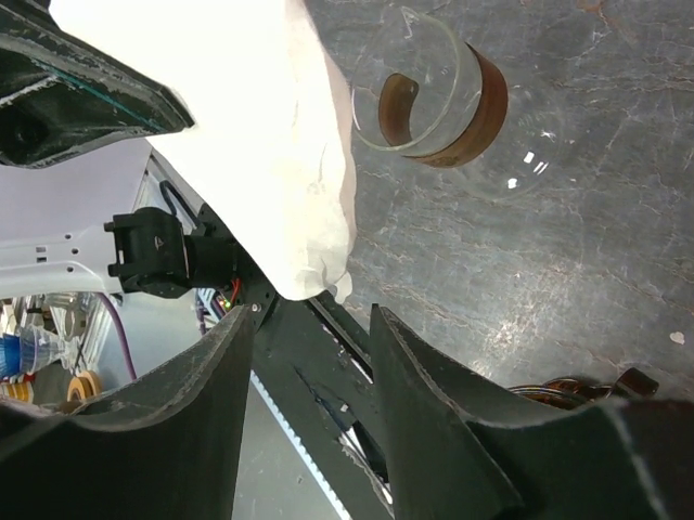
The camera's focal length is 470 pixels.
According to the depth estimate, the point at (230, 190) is 14.2 centimeters from the camera.
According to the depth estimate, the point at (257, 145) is 12.8 centimeters from the camera.
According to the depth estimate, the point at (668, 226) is 28.3 centimeters from the camera.
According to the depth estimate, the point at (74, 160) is 68.7 centimeters from the camera.
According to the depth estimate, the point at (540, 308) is 32.8 centimeters from the camera.
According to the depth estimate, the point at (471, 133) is 26.0 centimeters from the camera.
